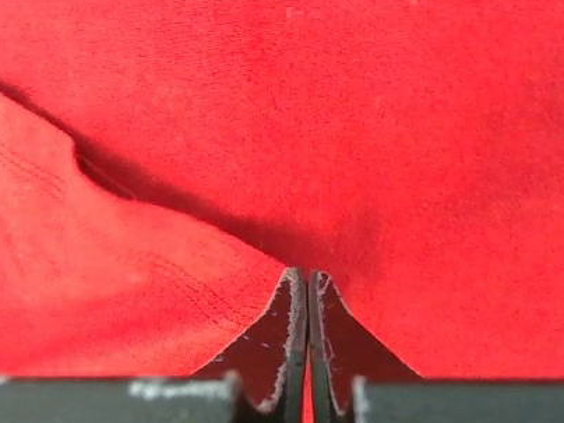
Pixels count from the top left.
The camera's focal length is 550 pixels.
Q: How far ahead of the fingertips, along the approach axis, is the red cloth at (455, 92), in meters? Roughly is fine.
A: About 0.03 m.
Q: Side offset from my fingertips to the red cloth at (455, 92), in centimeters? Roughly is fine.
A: Right 4 cm.
